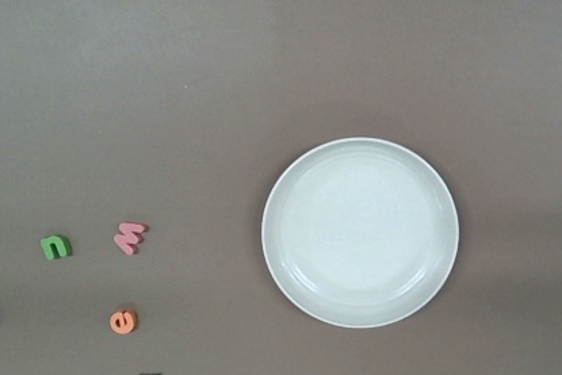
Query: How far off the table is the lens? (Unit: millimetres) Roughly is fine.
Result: The camera is at 537 mm.
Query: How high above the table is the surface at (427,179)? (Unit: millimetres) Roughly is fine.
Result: Its height is 16 mm.
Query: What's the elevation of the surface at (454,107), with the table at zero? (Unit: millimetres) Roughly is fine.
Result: It's 0 mm up.
